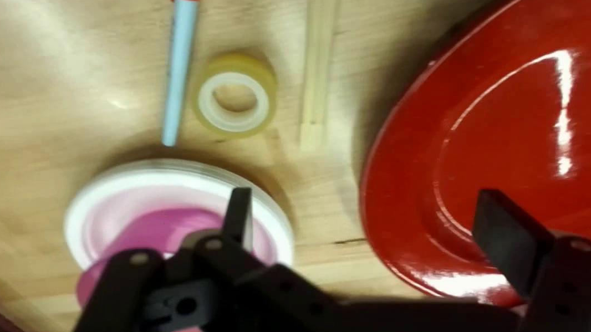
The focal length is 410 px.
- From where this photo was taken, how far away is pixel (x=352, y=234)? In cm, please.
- 29.8 centimetres
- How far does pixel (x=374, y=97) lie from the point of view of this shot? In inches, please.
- 8.8 inches
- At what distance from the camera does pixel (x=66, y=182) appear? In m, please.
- 0.271 metres
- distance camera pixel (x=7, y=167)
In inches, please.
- 10.3 inches
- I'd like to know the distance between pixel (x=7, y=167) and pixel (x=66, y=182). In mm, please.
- 37 millimetres
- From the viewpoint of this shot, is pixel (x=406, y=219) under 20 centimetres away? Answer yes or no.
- no
